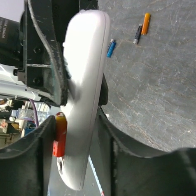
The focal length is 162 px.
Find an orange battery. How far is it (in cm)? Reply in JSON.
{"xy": [146, 23], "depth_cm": 33.5}
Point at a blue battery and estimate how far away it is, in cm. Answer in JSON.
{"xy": [111, 49], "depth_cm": 43.4}
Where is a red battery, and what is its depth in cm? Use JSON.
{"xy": [59, 136], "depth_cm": 12.8}
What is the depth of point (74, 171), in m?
0.13
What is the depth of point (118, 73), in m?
0.40
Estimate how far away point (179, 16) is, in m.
0.28
